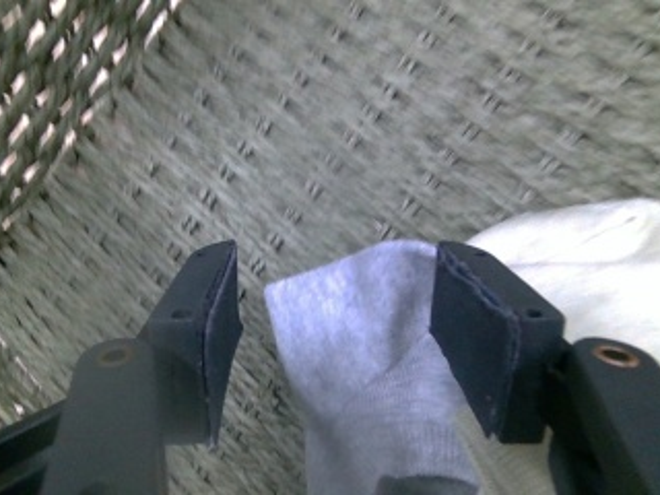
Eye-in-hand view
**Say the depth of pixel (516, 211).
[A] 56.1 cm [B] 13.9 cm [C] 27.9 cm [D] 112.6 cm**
B

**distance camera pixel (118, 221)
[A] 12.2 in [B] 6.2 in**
B

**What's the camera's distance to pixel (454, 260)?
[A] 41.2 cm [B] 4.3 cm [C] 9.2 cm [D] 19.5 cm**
C

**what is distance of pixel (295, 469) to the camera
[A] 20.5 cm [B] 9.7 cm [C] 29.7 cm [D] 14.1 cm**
D

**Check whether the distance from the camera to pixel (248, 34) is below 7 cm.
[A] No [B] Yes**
A

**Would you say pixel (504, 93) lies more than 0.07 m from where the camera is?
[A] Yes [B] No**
A

